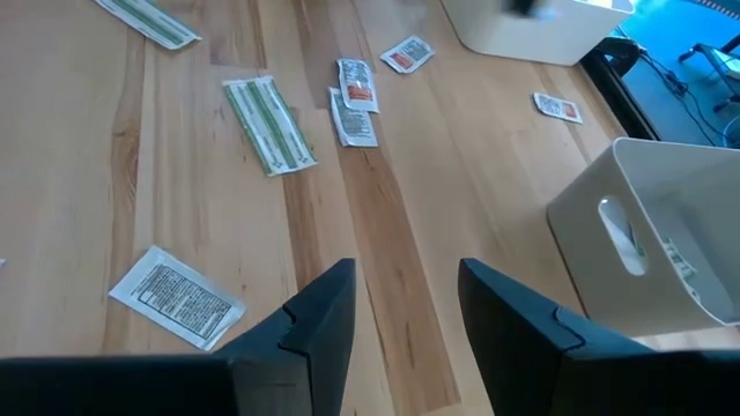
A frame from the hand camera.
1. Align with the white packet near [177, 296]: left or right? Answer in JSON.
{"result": "left"}
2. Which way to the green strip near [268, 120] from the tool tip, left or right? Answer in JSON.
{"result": "left"}
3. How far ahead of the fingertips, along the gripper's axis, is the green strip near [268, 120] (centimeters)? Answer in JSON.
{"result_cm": 19.0}
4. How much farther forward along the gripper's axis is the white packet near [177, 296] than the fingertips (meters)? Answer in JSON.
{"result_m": 0.076}
